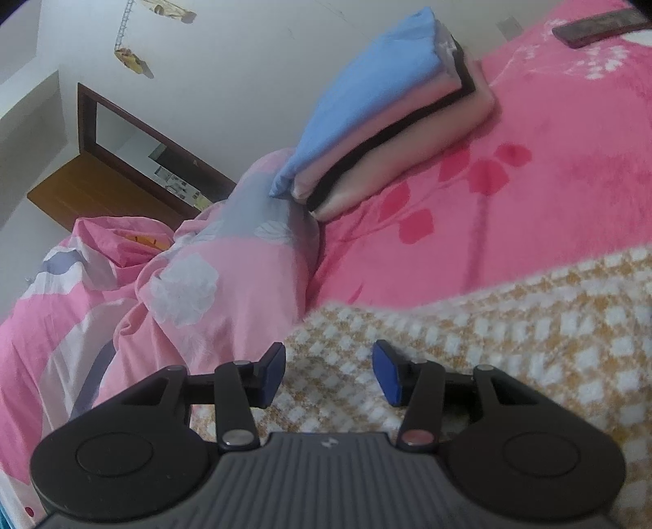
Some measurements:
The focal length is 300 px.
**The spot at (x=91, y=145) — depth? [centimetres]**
178.7 centimeters

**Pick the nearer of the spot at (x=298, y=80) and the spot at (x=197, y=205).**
the spot at (x=298, y=80)

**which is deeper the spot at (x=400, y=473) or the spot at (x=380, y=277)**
the spot at (x=380, y=277)

